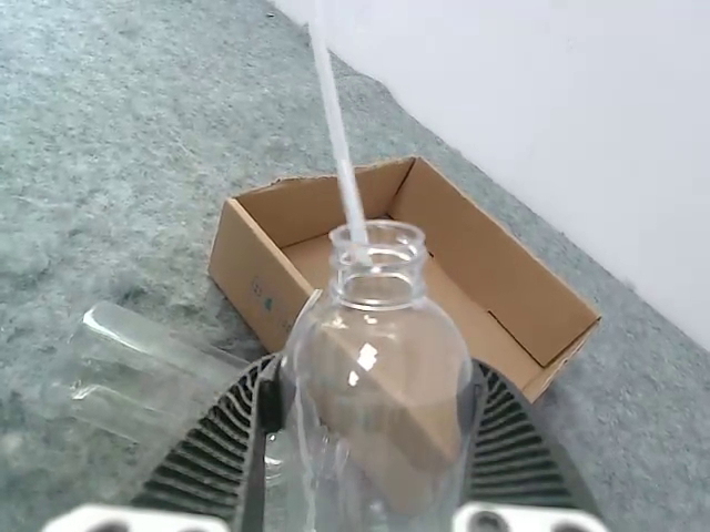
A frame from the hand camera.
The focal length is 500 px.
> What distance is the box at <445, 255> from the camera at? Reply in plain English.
13.3in.
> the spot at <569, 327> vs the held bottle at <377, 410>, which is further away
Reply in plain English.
the spot at <569, 327>
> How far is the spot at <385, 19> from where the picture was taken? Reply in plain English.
That's 19.1in.
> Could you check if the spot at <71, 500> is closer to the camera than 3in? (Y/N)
N.
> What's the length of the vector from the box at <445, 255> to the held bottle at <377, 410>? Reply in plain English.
Around 9.3in.
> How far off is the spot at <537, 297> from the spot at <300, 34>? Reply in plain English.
About 15.1in.
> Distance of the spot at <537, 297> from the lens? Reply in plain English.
Close to 11.8in.
